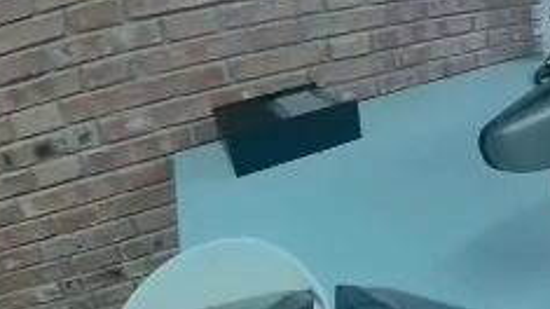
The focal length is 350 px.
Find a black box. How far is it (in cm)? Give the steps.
Location: (265, 132)
Edges: (223, 143), (351, 103)
Size in the image = sqrt((351 - 223)^2 + (143 - 103)^2) = 134 px
Physical size ≈ 24.1 cm
Depth = focal length * physical size / size in the image = 350 * 24.1 / 134 = 62.9 cm
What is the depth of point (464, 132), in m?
0.648
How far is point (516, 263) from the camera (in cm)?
33.1
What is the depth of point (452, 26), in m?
0.983
